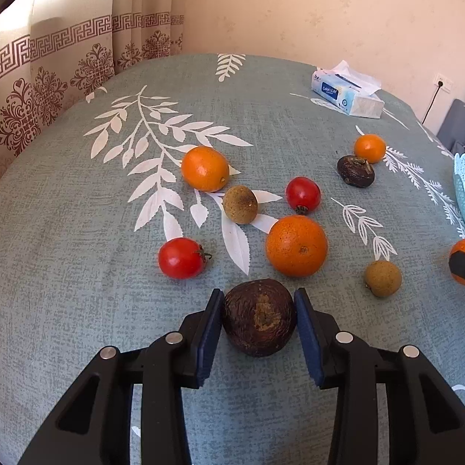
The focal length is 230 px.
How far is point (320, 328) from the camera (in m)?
0.084
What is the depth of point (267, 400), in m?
0.098
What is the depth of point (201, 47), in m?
0.781
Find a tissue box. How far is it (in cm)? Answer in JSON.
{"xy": [338, 90], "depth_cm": 32.1}
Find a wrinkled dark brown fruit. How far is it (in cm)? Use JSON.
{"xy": [258, 316], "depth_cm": 10.2}
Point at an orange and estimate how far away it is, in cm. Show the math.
Location: (295, 241)
Opposite edges: (269, 230), (323, 261)
Apparent span = sqrt((323 - 269)^2 + (261 - 230)^2) = 62 px
Physical span: about 3.8 cm
Distance from the camera = focal length * physical span / apparent span = 230 * 3.8 / 62 = 14.1 cm
